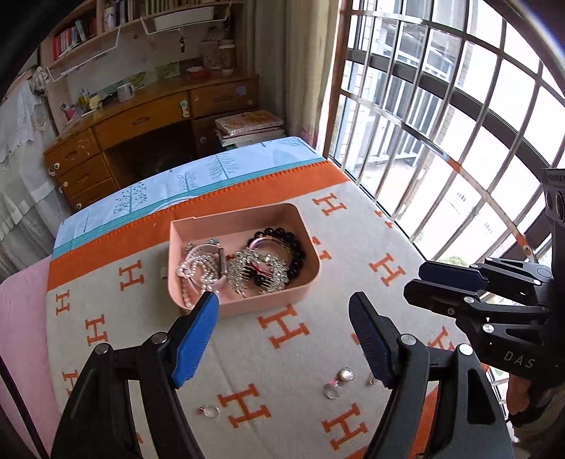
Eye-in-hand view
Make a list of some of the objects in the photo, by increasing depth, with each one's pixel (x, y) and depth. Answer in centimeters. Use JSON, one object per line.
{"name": "silver ring", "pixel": [212, 411], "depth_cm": 17.5}
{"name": "silver ring", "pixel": [332, 391], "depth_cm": 19.7}
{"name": "silver ring", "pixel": [346, 374], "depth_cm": 20.7}
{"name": "pearl necklace", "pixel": [208, 264], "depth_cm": 27.0}
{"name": "black bead bracelet", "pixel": [296, 263], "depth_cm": 28.2}
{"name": "pink plastic tray", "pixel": [233, 230], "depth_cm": 31.4}
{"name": "white mug", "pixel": [126, 91], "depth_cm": 66.4}
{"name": "stack of books", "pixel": [245, 129], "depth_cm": 75.9}

